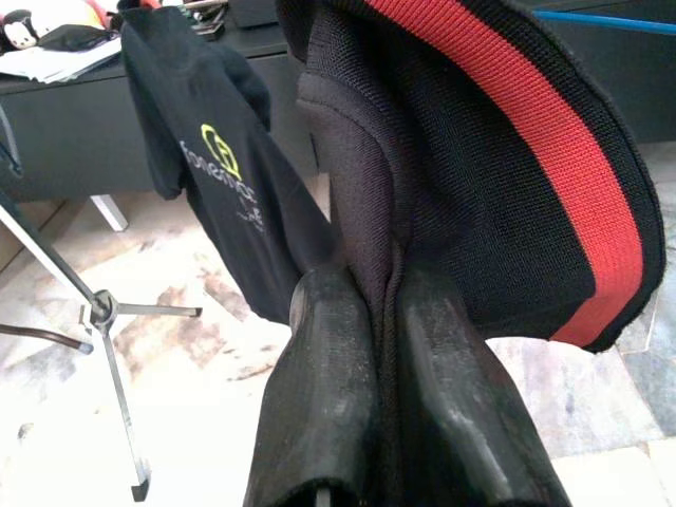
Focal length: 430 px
Seen from the camera, the point at <68, 276> lies at a depth of 28.1 inches.
Looking through the camera, the point at <187, 316> is about 42.6 inches away.
Going straight from the point at <207, 436> to the point at <187, 316> covers 13.3 inches.
